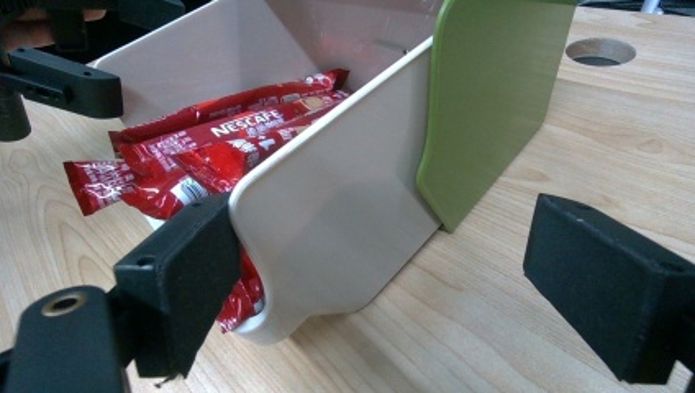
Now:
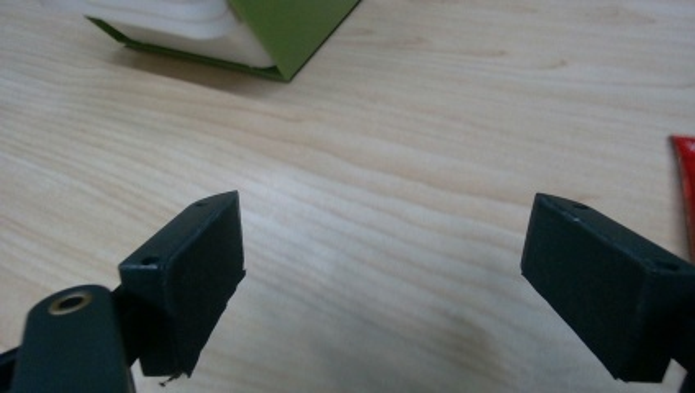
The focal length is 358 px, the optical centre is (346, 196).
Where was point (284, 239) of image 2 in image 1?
out of view
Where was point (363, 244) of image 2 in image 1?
out of view
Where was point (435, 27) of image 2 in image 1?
[628, 184]
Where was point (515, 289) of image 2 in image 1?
out of view
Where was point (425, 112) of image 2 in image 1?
hidden
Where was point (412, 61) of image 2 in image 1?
hidden
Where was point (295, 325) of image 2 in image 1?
out of view
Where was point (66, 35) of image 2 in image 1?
hidden
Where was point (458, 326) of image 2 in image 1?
out of view
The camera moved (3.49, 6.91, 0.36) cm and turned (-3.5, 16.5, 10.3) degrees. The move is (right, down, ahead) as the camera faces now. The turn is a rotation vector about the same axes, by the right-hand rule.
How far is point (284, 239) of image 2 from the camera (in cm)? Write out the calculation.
In image 1: out of view, so can't triangulate
Depth ≈ 14.4 cm
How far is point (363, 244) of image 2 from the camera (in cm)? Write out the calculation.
In image 1: out of view, so can't triangulate
Depth ≈ 14.0 cm
